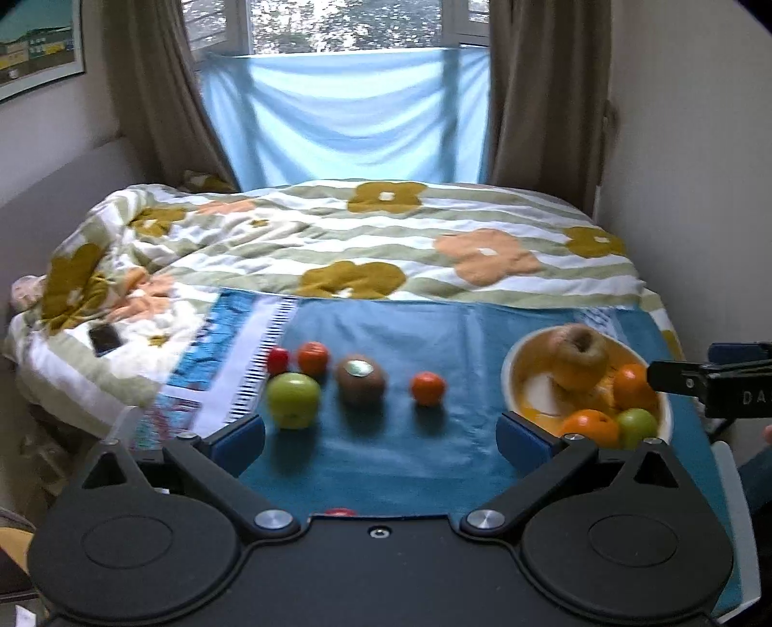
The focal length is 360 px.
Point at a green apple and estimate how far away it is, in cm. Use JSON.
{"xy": [293, 395], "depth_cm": 32.5}
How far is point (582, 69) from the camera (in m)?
0.97
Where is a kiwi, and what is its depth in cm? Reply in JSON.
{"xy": [360, 377], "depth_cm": 34.8}
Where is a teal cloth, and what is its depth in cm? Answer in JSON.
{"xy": [403, 458], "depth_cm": 32.0}
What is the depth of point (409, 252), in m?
0.95
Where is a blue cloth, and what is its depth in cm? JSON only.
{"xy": [379, 114], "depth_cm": 139.9}
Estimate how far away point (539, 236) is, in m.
1.02
